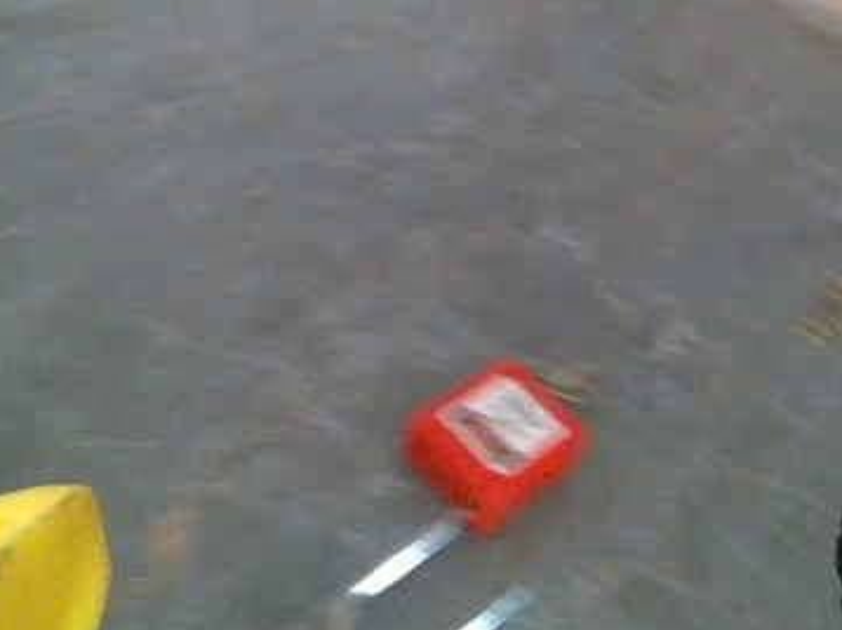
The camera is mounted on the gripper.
Query: how wide would u say the red block-shaped padlock at column 497, row 438 is
Tell me briefly.
Result: The red block-shaped padlock at column 497, row 438: about 48 mm.
